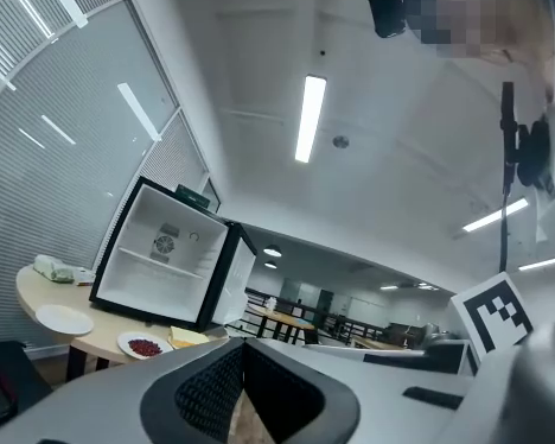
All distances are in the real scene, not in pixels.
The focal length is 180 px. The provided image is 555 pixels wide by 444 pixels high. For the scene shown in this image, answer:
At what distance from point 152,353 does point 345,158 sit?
349.7 centimetres

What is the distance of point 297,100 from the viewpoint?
2409mm

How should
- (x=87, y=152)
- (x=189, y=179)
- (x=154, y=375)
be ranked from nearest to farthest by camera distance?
1. (x=154, y=375)
2. (x=87, y=152)
3. (x=189, y=179)

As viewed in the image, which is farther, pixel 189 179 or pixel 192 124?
pixel 189 179

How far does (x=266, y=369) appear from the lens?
0.241 ft

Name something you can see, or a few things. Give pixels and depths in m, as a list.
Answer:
- fridge (166,254): 0.718 m

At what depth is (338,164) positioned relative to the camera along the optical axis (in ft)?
10.575

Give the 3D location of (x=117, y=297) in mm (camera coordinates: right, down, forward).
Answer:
(-551, 251, 437)

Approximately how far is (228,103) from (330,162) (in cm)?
194.2

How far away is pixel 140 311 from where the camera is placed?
1.474 ft

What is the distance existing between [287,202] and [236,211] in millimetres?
1043

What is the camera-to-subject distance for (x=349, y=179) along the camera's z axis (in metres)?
3.387

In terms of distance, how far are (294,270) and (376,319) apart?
2.465 m

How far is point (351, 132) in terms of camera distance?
2.782m

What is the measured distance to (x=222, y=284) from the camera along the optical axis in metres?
0.652

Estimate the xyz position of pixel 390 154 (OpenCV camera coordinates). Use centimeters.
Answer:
(191.5, -115.4, 286.0)

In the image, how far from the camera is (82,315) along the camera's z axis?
26.6 centimetres

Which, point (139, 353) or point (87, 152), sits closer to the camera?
point (139, 353)
